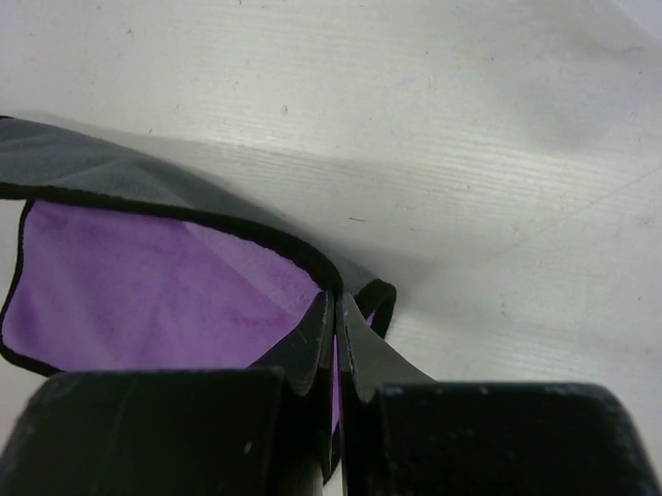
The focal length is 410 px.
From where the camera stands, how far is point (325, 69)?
0.796ft

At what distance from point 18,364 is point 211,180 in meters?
0.226

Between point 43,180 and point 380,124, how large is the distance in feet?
0.781

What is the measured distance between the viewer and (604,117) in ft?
0.670

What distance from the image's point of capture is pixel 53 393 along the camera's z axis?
3.3cm

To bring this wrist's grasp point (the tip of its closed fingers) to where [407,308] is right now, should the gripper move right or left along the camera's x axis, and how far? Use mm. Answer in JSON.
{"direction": "right", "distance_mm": 41}

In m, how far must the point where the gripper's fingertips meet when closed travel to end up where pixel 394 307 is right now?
0.098

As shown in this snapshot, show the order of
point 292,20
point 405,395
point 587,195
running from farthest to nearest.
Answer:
point 292,20, point 587,195, point 405,395

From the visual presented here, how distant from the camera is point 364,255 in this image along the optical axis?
0.244 m

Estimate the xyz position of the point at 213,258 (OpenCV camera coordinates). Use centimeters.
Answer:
(-8.2, 0.3, 26.6)

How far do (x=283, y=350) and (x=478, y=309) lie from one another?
16.4cm

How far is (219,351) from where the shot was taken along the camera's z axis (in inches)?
10.73

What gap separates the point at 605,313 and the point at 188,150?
0.879ft

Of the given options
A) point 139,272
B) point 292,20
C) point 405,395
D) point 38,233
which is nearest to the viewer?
point 405,395

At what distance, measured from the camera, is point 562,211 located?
8.38 inches

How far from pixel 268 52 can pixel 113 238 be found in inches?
6.58

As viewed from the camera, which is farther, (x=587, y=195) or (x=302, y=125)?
(x=302, y=125)

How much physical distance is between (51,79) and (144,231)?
142 millimetres

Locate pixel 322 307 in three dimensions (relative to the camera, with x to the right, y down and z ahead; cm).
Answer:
(-0.5, 1.6, 12.5)

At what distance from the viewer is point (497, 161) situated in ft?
0.721

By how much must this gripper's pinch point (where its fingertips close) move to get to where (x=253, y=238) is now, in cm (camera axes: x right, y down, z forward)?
(-4.5, -2.7, 7.2)

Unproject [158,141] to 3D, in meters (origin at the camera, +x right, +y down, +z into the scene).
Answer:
(-0.124, -0.078, 0.278)

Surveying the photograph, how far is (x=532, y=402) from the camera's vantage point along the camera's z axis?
33mm

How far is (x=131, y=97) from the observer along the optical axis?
28.2 cm

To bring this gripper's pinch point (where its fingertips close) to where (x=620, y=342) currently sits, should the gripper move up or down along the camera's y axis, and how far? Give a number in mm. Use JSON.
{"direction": "down", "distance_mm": 28}
